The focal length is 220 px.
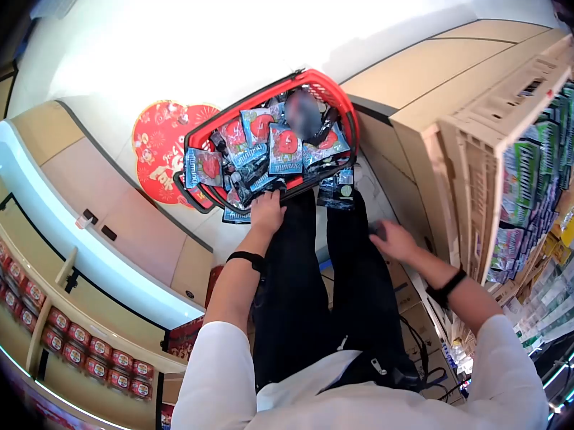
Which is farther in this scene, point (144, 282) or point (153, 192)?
point (153, 192)

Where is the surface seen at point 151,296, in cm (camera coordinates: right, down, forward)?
(-57.3, 34.1, 75.1)

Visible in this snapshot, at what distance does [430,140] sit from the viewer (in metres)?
0.265

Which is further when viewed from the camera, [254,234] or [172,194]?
[172,194]

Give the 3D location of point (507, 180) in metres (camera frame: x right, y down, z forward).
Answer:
(0.320, -0.051, 0.196)

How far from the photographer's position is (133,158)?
32.81 inches

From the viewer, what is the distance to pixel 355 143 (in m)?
0.571

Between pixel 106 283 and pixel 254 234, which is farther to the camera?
pixel 106 283

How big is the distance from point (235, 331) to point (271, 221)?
290 mm

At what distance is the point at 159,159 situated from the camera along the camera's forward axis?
0.872m

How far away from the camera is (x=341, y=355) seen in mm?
391

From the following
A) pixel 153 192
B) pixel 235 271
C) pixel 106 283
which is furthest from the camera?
pixel 153 192

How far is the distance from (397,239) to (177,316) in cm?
94.0

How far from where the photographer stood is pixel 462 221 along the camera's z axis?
13.66 inches

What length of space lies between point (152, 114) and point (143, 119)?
57 millimetres

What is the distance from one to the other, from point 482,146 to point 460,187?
140 mm

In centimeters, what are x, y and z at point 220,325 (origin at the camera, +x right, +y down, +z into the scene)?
(-9.3, 15.3, 26.8)

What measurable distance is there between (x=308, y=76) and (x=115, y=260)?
2.983ft

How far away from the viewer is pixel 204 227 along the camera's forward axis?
1.160m

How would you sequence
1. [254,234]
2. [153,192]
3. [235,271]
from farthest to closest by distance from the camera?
[153,192] → [254,234] → [235,271]

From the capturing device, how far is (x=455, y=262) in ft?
1.609

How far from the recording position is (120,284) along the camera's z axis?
0.681 meters

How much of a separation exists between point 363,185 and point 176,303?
1023 millimetres
